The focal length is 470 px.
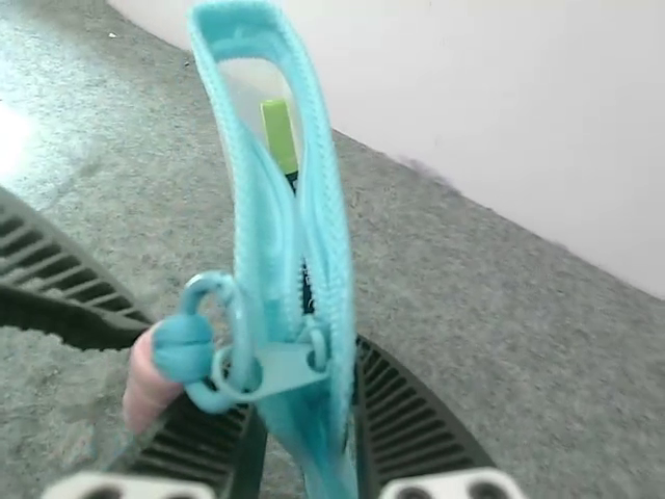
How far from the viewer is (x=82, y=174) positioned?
357 millimetres

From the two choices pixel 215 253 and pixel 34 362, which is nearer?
pixel 34 362

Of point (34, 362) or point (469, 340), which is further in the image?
point (469, 340)

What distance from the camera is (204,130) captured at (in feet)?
1.371

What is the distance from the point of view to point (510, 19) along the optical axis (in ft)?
1.247

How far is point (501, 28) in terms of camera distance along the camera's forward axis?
38.8 centimetres

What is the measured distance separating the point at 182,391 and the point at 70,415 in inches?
7.75

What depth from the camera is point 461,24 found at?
403 millimetres

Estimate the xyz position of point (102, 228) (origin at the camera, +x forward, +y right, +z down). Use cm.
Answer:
(32.7, -16.6, -1.5)

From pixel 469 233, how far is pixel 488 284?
0.175ft

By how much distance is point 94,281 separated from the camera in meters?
0.102

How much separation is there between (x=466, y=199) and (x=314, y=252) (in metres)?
0.337

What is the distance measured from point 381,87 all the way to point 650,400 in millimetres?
354

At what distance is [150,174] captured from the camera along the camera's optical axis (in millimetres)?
370

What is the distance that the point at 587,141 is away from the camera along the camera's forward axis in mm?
403

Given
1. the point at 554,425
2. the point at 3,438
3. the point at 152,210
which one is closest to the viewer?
the point at 3,438

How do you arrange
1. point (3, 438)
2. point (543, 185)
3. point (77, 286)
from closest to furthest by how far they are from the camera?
point (77, 286)
point (3, 438)
point (543, 185)

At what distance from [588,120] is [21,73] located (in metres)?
0.501

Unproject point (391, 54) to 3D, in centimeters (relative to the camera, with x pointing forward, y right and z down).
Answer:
(45.4, 4.8, -18.9)

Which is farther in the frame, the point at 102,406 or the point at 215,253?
the point at 215,253

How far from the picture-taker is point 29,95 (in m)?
0.406

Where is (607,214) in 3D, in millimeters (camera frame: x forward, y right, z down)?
(420, 237, -31)

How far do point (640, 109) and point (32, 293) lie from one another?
420 millimetres
